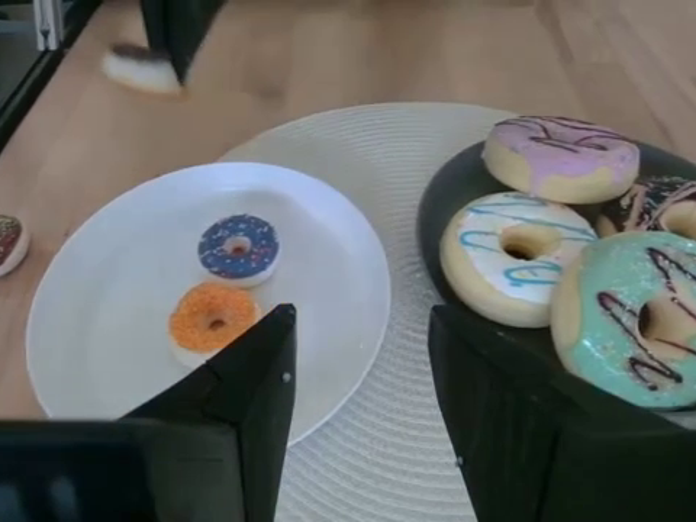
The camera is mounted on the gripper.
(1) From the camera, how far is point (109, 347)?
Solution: approx. 23.7 centimeters
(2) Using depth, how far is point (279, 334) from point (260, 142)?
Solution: approx. 28.4 centimeters
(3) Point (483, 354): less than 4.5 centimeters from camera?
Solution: no
